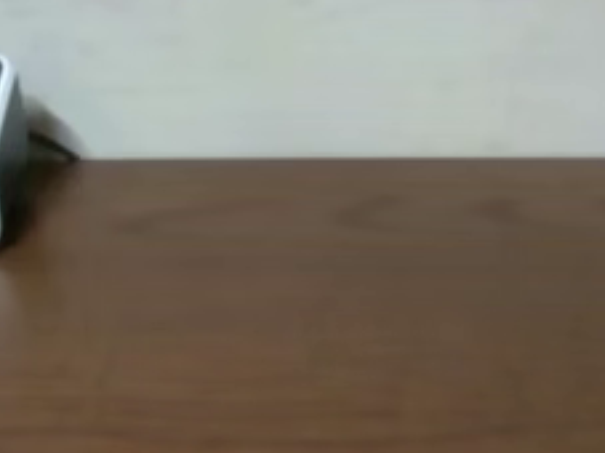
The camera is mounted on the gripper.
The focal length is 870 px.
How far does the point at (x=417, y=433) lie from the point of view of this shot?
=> About 35.5 cm.
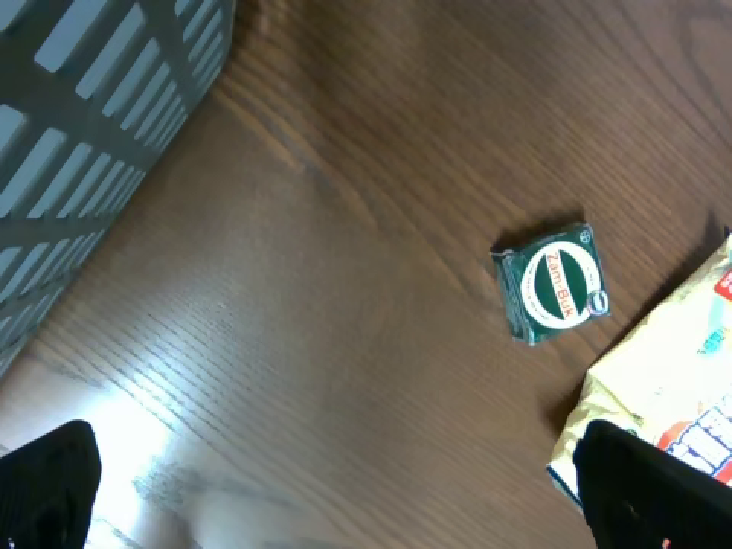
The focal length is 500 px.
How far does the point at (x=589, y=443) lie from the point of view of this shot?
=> About 9.0 cm.
